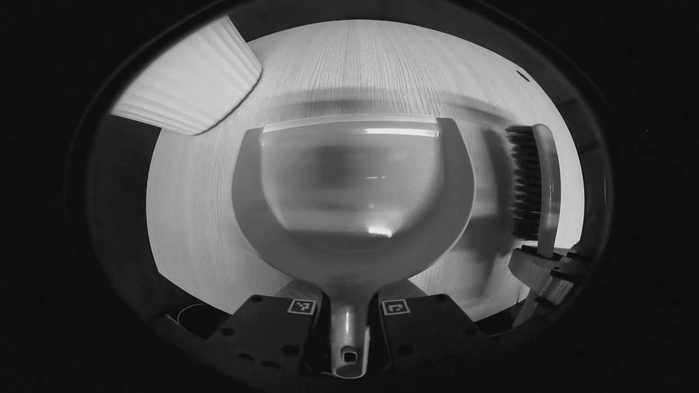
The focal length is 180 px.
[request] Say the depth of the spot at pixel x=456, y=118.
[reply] Approximately 148 millimeters.
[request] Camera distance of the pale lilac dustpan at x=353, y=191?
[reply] About 145 millimeters from the camera.
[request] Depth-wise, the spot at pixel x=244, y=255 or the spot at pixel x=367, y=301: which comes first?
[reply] The closer one is the spot at pixel x=367, y=301.
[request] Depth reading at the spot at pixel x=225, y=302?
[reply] Approximately 165 millimeters.
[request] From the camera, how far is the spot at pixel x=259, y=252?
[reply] 106 millimeters.
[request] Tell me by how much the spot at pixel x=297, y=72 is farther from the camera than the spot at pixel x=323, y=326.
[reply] by 102 millimeters
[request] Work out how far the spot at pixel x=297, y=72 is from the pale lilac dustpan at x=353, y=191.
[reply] roughly 199 millimeters
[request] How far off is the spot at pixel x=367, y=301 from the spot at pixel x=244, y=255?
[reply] They're about 148 millimeters apart.
